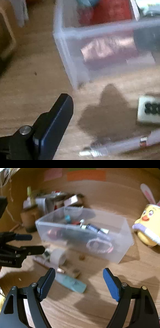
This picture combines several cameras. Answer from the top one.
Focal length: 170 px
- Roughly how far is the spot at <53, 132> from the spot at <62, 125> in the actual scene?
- Roughly 0.6 inches in a straight line.
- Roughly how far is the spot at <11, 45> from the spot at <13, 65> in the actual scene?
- Roughly 1.8 inches in a straight line.
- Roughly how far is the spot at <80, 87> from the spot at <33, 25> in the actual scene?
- Roughly 5.4 inches in a straight line.
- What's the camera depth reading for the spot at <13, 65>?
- Around 8.4 inches.
